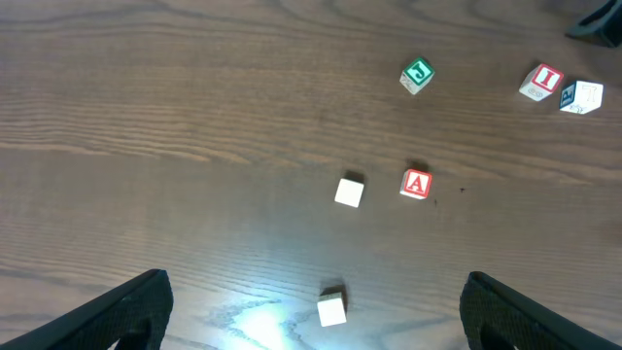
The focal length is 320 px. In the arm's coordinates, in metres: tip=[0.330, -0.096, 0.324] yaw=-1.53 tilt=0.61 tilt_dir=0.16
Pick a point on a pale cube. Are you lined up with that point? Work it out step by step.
Pale cube: pixel (418, 74)
Spot straight below the gripper: (332, 237)
Offset right in the image ≈ 0.113 m
Offset up in the image ≈ 0.212 m
Image right, in the arm's axes = (cos(yaw), sin(yaw)) = (cos(-1.53), sin(-1.53)) = (0.041, -0.999)
Image up, in the arm's axes = (-sin(yaw), cos(yaw)) = (0.999, 0.041)
Move = offset right × image right + offset up × image up = 0.113 × (0.041, -0.999) + 0.212 × (0.999, 0.041) = (0.216, -0.104) m
New position = tip + move = (0.330, -0.096) + (0.216, -0.104) = (0.546, -0.200) m
Length of the move = √(0.216² + (-0.104)²) = 0.240 m
Lined up (within 0.02 m)? 0.240 ≥ 0.02, so no
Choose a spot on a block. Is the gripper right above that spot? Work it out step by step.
Block: pixel (542, 81)
Spot straight below the gripper: (332, 237)
Offset right in the image ≈ 0.264 m
Offset up in the image ≈ 0.196 m
Image right, in the arm's axes = (cos(yaw), sin(yaw)) = (cos(-1.53), sin(-1.53)) = (0.041, -0.999)
Image up, in the arm's axes = (-sin(yaw), cos(yaw)) = (0.999, 0.041)
Move = offset right × image right + offset up × image up = 0.264 × (0.041, -0.999) + 0.196 × (0.999, 0.041) = (0.207, -0.256) m
New position = tip + move = (0.330, -0.096) + (0.207, -0.256) = (0.537, -0.352) m
Length of the move = √(0.207² + (-0.256)²) = 0.329 m
Lined up (within 0.02 m)? 0.329 ≥ 0.02, so no
